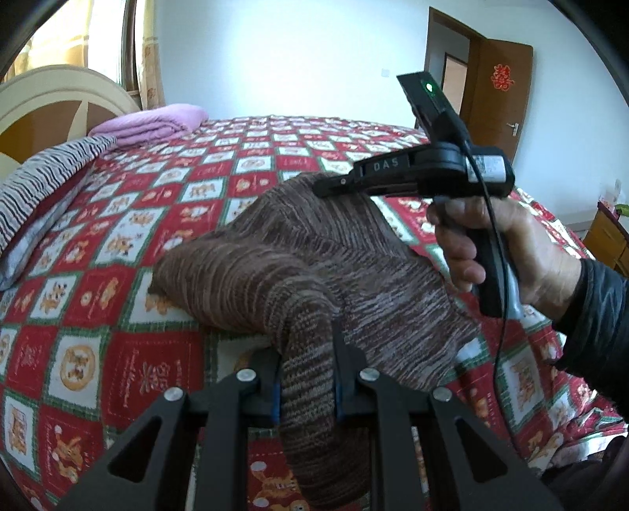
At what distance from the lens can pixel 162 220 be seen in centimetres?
32.1

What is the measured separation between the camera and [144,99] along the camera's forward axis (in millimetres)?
1010

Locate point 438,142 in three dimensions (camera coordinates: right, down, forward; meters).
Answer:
(0.087, -0.083, 0.127)

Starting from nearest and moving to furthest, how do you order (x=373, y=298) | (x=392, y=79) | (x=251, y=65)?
(x=373, y=298)
(x=251, y=65)
(x=392, y=79)

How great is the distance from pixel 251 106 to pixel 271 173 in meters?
1.80

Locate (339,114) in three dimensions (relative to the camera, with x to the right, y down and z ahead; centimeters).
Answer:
(30.8, -143.8, 192.8)

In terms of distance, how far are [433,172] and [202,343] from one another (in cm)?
21.9

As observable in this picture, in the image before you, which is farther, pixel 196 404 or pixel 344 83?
pixel 344 83

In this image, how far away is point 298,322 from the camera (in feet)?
0.34

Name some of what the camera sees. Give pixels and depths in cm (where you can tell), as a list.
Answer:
- brown door [499, 90]
- folded purple blanket [153, 122]: 70.6 cm
- wooden cabinet [607, 236]
- striped pillow [43, 185]
- brown striped knit garment [299, 256]

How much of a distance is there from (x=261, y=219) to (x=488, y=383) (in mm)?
267

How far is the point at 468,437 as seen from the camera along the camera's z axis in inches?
1.78

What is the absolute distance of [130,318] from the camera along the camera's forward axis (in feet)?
0.61

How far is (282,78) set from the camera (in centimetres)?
161.1

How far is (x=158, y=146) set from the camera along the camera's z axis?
0.69 m

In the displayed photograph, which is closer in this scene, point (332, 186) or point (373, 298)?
point (373, 298)

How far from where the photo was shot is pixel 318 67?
158.8cm

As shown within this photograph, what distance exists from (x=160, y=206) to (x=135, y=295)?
0.21 meters
